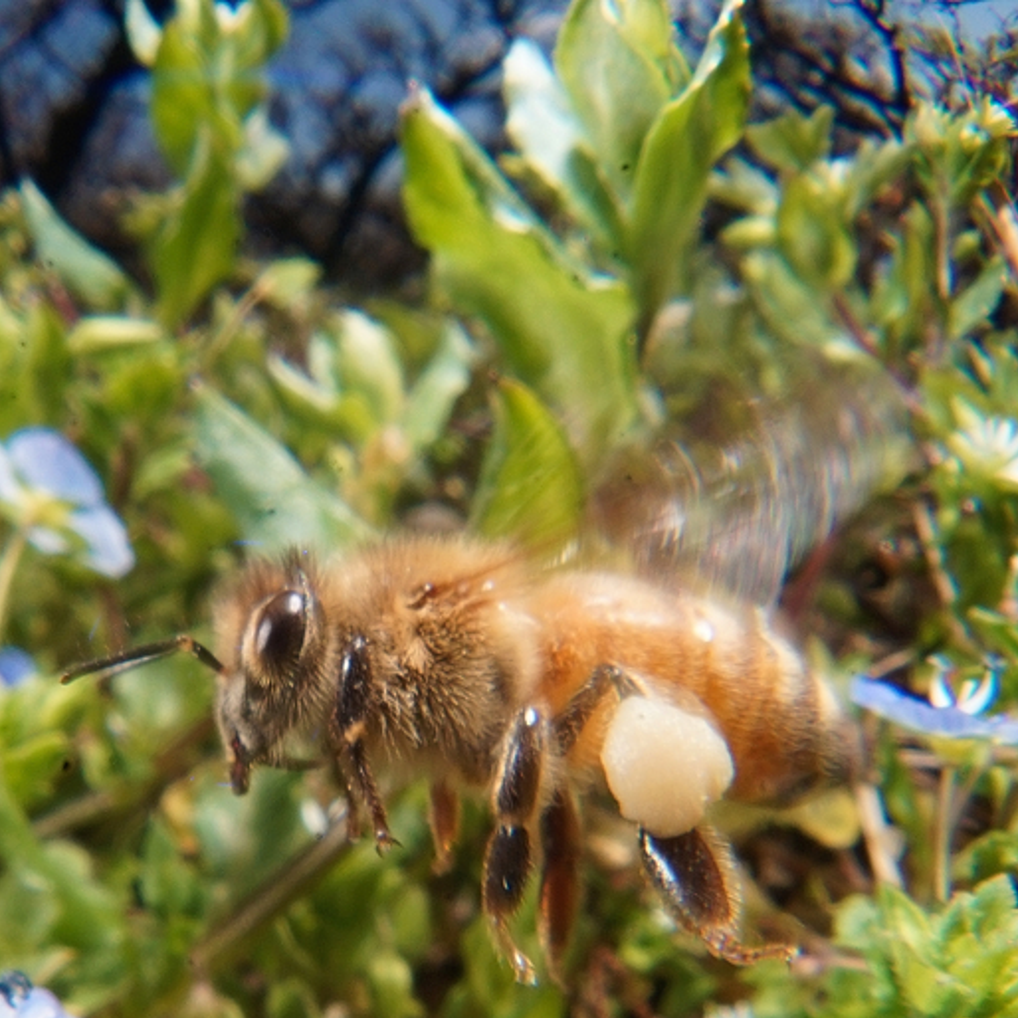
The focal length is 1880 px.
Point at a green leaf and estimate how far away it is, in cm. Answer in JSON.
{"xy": [519, 280], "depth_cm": 4.8}
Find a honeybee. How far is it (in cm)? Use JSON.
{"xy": [525, 708], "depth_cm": 3.9}
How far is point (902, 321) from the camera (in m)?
0.05
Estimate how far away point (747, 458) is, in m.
0.04
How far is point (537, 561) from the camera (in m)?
0.04
